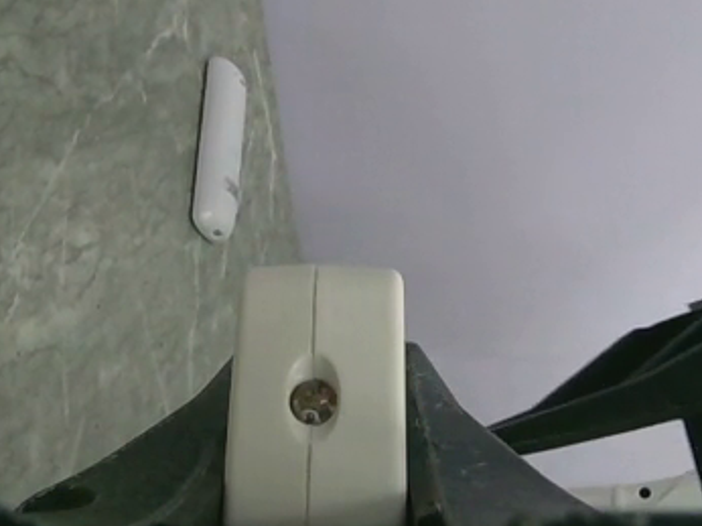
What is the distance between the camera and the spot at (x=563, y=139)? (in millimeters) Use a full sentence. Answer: In camera coordinates, the spot at (x=563, y=139) has a depth of 753 mm.
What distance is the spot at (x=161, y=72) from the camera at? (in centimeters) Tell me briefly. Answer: The spot at (x=161, y=72) sits 54 cm from the camera.
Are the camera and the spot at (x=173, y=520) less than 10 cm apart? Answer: yes
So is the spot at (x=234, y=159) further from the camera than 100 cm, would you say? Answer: no
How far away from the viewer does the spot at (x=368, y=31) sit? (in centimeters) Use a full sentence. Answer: The z-distance from the camera to the spot at (x=368, y=31) is 77 cm.
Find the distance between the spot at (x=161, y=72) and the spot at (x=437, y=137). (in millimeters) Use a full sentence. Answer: The vector from the spot at (x=161, y=72) to the spot at (x=437, y=137) has a length of 317 mm.
